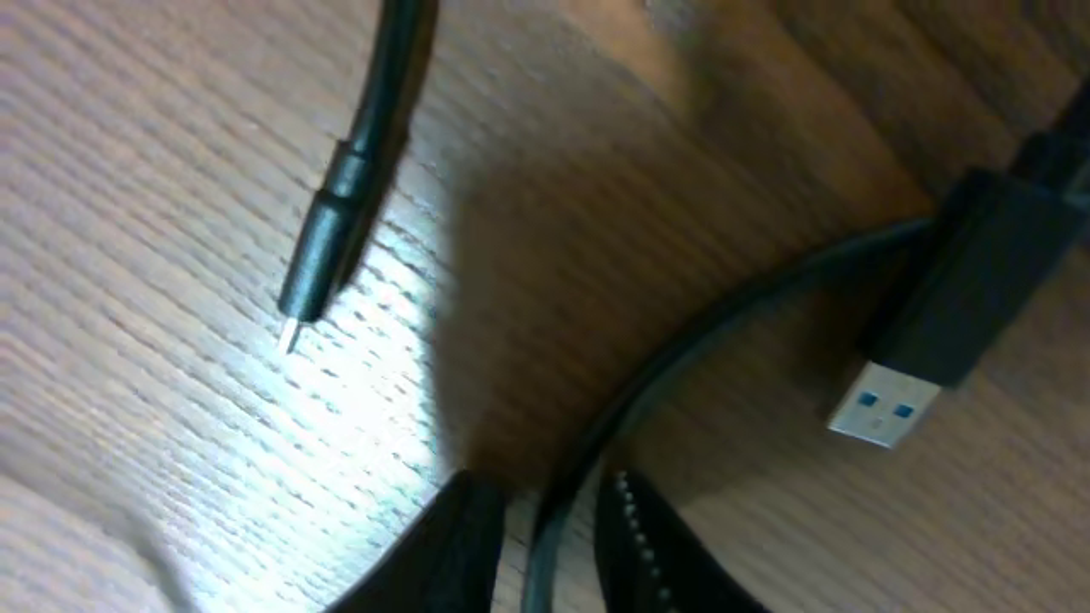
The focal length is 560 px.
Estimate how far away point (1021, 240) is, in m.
0.07
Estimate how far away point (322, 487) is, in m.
0.10
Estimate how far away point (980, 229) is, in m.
0.07
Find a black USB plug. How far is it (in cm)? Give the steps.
Pixel: (1015, 213)
Edges: (931, 234), (1020, 305)
Apparent size = √((1020 − 931)² + (305 − 234)²) = 114 px
Real size ≈ 1.5 cm
Depth = focal length × real size ÷ apparent size = 560 × 1.5 ÷ 114 = 7.4 cm
